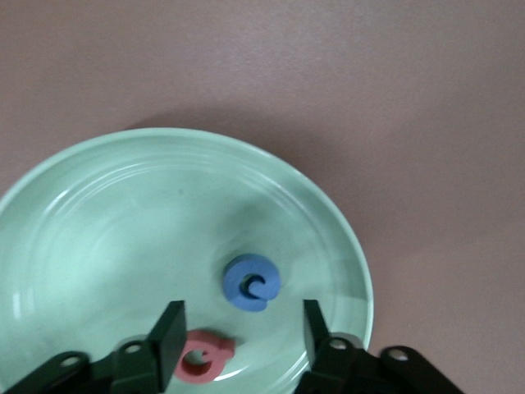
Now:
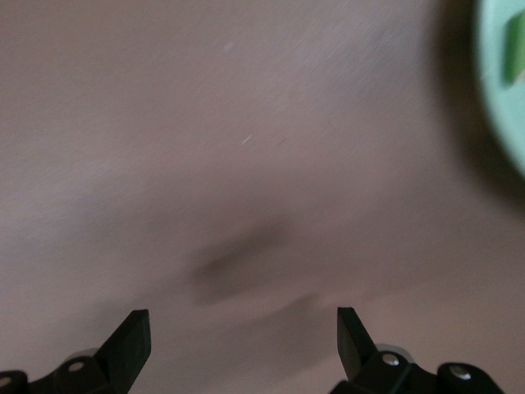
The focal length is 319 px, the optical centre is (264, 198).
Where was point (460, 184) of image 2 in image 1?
out of view
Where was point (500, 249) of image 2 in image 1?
out of view
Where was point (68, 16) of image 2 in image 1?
out of view
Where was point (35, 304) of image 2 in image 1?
out of view
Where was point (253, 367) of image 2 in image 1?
out of view
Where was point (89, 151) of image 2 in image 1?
out of view
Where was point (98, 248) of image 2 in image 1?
out of view
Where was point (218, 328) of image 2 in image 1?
out of view
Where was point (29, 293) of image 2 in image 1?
out of view
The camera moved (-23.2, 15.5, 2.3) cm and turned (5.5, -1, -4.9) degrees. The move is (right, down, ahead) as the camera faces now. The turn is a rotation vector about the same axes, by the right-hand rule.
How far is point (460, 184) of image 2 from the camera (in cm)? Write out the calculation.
In image 1: out of view, so can't triangulate
Depth ≈ 16.5 cm
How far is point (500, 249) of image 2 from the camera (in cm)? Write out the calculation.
In image 1: out of view, so can't triangulate
Depth ≈ 17.3 cm
